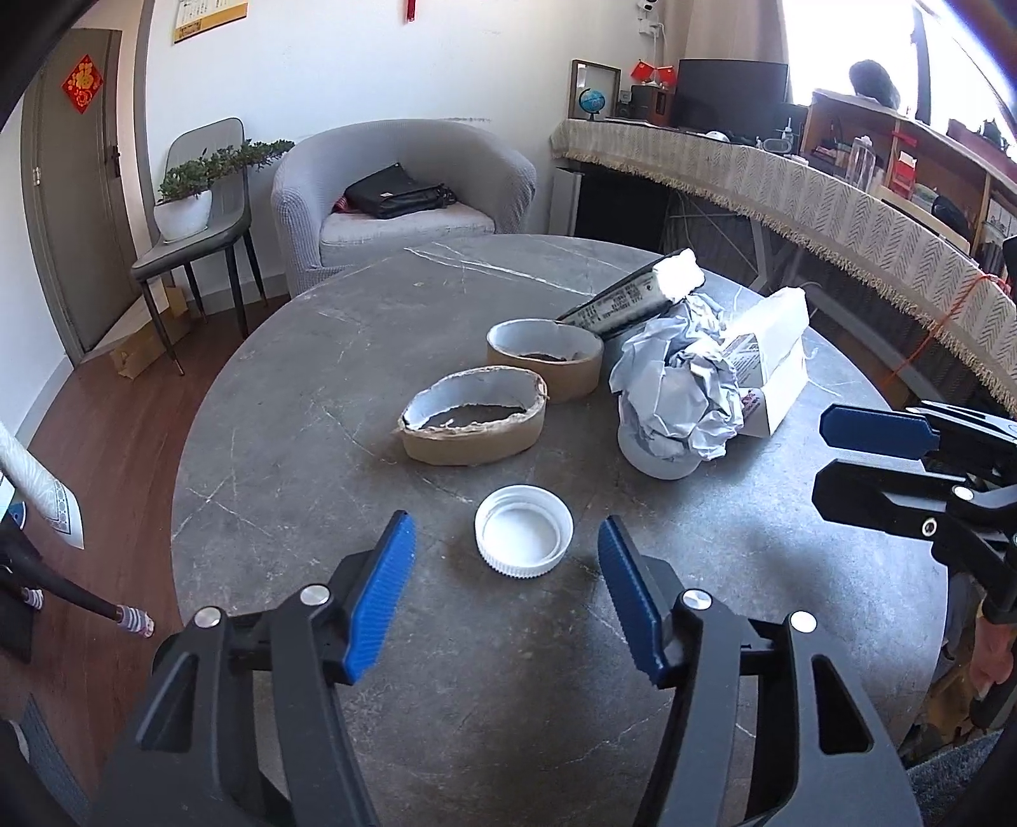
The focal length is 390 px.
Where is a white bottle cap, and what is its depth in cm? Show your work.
Pixel: (523, 539)
Opposite edges: (474, 531), (573, 531)
Span in pixels = 573 - 474 = 99 px
Actual span ~ 3.2 cm
Distance = focal length * actual span / span in pixels = 390 * 3.2 / 99 = 12.6 cm
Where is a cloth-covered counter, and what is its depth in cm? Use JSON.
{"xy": [795, 185], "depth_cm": 55.4}
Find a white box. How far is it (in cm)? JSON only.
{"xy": [773, 363], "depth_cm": 14.4}
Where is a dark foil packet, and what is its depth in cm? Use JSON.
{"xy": [636, 294], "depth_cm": 16.1}
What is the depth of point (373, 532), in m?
0.125
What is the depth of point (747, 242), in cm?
113.1
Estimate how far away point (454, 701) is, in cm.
8.6
